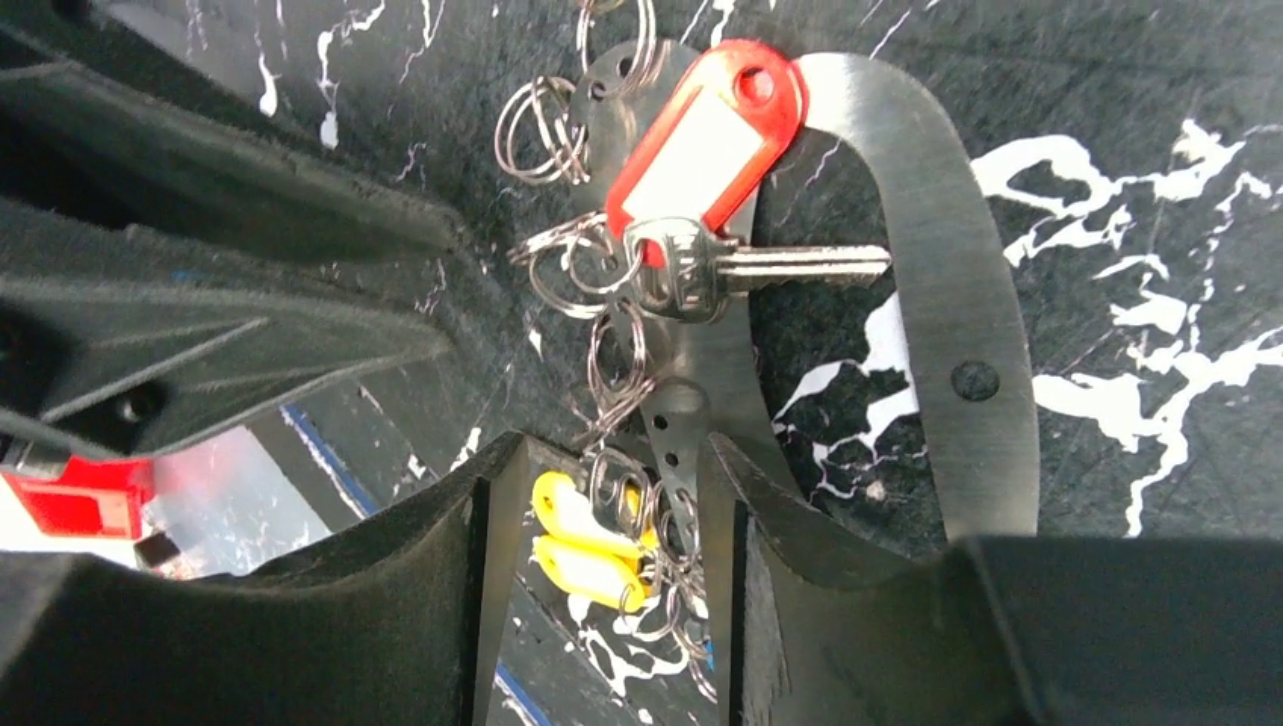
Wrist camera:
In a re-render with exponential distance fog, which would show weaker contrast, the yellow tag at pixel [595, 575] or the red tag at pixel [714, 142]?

the yellow tag

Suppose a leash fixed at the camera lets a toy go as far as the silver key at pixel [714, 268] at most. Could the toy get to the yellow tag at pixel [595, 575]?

no

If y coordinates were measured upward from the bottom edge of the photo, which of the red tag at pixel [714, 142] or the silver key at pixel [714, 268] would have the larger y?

the red tag

